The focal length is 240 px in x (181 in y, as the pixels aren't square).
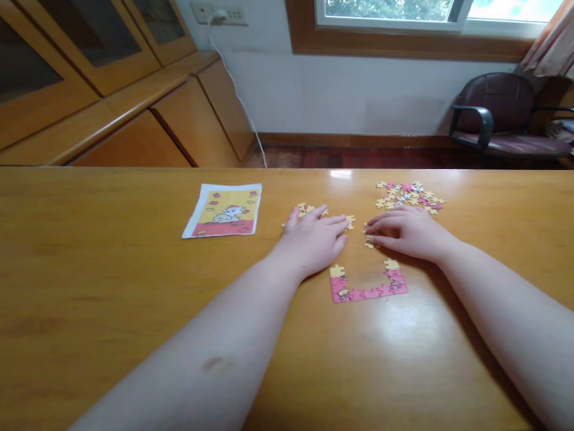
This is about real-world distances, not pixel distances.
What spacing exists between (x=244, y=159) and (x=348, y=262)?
1.49m

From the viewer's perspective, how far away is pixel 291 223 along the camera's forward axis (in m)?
0.37

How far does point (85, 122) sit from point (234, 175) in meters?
0.55

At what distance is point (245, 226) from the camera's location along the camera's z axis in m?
0.44

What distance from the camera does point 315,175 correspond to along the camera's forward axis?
0.51m

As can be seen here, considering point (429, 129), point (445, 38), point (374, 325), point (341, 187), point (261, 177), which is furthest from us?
point (429, 129)

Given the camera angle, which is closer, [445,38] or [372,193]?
[372,193]

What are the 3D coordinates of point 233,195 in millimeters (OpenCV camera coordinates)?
(-95, -53, 497)

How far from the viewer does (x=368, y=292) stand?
31.9 cm

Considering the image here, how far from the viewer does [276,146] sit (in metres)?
1.90

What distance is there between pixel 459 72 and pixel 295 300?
6.255 feet

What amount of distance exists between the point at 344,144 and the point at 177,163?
1.19 meters

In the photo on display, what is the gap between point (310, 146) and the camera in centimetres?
182.9

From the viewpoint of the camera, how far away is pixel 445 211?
391 millimetres

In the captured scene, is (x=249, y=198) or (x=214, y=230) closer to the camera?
(x=214, y=230)

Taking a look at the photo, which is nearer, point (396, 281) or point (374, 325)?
point (374, 325)

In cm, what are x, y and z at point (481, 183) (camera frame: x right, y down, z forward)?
(39.8, -8.6, 42.0)

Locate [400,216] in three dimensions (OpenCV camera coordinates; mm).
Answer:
(165, 2, 331)

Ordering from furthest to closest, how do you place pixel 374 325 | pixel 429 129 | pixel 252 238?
pixel 429 129, pixel 252 238, pixel 374 325

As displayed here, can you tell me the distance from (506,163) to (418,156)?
1.880ft

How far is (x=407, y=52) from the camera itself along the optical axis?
1172mm

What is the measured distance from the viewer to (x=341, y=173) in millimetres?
504

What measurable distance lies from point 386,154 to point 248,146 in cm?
97.2
